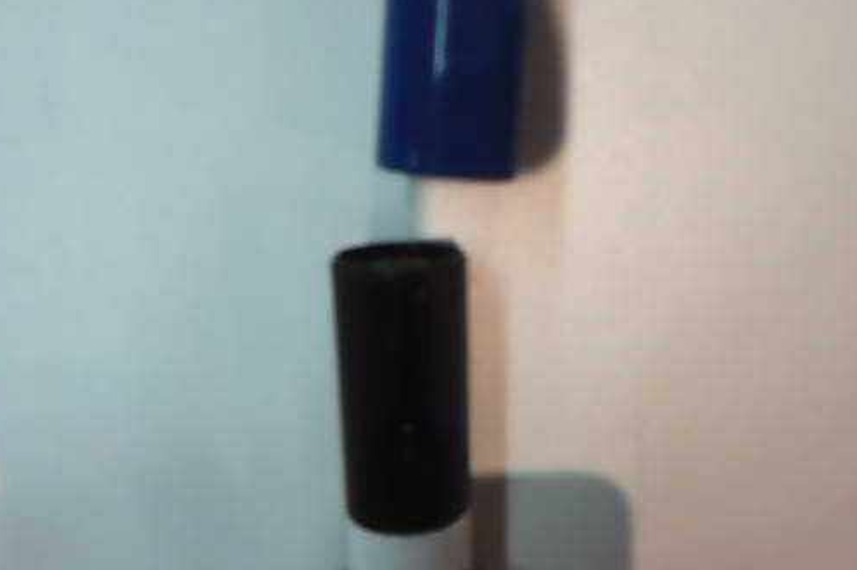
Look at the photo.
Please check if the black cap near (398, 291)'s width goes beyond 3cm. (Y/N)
N
